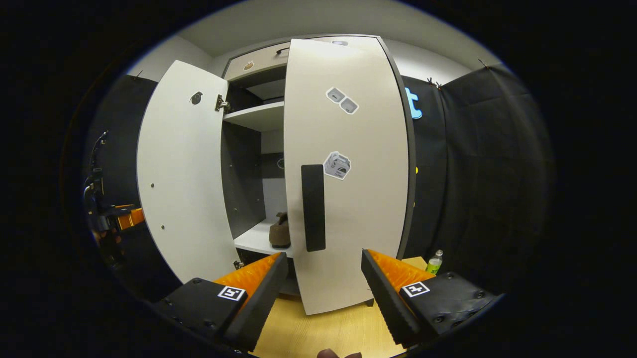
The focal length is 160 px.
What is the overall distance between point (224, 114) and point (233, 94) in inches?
3.71

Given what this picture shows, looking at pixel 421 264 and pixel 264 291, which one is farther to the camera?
pixel 421 264

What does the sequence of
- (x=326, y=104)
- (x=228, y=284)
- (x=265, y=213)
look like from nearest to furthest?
(x=228, y=284), (x=326, y=104), (x=265, y=213)

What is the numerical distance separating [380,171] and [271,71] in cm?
45.3

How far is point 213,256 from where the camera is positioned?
0.322m

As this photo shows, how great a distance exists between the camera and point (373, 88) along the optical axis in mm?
294

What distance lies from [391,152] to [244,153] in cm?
49.1

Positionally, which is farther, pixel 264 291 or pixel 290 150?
pixel 290 150

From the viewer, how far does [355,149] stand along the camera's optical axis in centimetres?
31.1

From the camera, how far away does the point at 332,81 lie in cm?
28.8

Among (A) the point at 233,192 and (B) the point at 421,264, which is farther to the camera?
(B) the point at 421,264

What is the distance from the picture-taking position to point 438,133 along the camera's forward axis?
859 millimetres

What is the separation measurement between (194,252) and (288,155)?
35.2 cm

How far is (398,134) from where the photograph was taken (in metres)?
0.307

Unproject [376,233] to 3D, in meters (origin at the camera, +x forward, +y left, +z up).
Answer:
(0.335, -0.132, -0.132)

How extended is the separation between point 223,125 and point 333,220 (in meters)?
0.443

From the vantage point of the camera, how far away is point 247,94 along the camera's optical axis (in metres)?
0.486

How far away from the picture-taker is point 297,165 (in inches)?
12.11

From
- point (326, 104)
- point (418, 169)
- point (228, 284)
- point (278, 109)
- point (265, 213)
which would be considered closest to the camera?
point (228, 284)

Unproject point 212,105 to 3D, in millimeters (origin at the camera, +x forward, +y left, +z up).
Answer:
(320, 298, 247)

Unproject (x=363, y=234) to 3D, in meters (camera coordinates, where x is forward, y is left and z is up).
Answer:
(0.334, -0.098, -0.132)

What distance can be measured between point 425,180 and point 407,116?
0.817 meters

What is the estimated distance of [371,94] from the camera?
0.295 meters
